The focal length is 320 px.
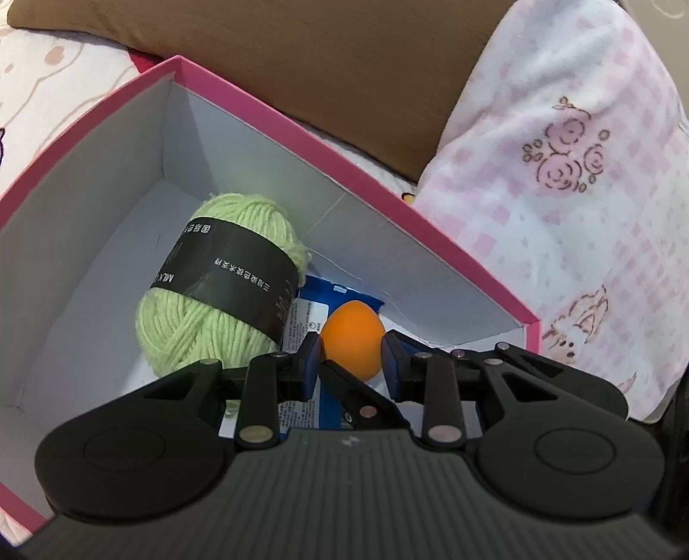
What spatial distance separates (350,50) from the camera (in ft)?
0.707

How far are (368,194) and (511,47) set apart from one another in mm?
166

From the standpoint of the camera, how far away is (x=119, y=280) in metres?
0.165

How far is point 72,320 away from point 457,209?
267 mm

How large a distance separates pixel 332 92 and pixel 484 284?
8.01 inches

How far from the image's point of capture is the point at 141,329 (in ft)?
0.427

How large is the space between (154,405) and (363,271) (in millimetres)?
170

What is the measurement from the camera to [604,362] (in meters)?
0.279

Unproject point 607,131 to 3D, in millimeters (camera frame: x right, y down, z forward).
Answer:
(197, -108, 167)

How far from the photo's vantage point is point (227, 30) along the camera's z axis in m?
0.201

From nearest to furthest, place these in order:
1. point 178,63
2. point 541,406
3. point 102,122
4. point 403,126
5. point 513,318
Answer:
point 541,406, point 102,122, point 178,63, point 513,318, point 403,126

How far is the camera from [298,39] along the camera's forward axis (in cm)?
21.0

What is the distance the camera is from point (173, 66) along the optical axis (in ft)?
0.391

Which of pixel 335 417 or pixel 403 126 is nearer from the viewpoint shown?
pixel 335 417

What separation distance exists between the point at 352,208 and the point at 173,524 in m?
0.162

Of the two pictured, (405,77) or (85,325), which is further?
(405,77)

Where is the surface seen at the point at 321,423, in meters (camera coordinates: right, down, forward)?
(-0.016, 0.088, 0.175)

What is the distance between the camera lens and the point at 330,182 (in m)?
0.164

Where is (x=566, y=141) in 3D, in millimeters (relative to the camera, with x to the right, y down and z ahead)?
(159, -96, 183)

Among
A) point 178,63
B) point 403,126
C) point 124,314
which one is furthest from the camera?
point 403,126

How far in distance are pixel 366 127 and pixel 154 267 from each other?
0.695 feet

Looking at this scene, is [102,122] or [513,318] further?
[513,318]

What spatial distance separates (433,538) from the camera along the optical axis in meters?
0.034
